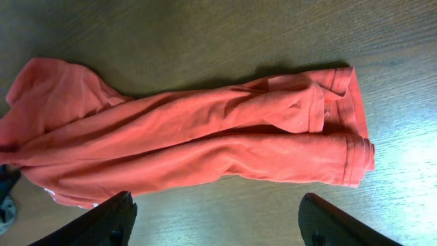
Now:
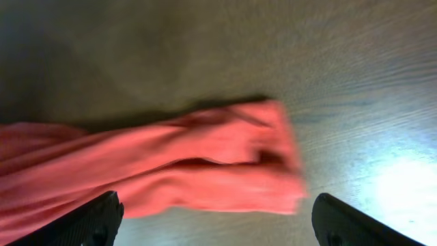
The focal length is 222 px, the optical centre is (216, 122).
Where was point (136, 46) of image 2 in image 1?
[156, 13]
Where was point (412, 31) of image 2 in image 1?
out of view
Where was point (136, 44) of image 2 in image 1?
[156, 11]
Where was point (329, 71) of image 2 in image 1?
[355, 30]
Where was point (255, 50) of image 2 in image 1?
[277, 10]
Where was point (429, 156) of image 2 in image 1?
out of view
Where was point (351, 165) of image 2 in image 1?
[375, 129]
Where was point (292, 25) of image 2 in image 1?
out of view
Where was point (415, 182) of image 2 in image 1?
out of view
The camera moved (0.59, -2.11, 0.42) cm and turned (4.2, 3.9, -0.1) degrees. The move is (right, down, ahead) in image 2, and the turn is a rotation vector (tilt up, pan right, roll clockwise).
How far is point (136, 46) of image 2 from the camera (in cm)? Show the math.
Match in image 1: (156, 13)
Lens distortion: small
Without the rotation = (156, 13) rotated by (-4.2, -3.9, 0.1) degrees = (142, 30)
Shift in y = 30 − 46 = -16 px
Pixels from centre = 30 − 122 = -92 px
Depth = (focal length × move down − pixels from centre × move ahead) ÷ shift = (222 × (-2.11) − (-92) × 0.42) ÷ (-16) = (-468.42 − (-38.64)) ÷ (-16) = -429.78 ÷ (-16) = 26.9 cm
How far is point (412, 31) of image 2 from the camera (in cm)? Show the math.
Match in image 1: out of view, so can't triangulate
Depth by eye ≈ 20.0 cm
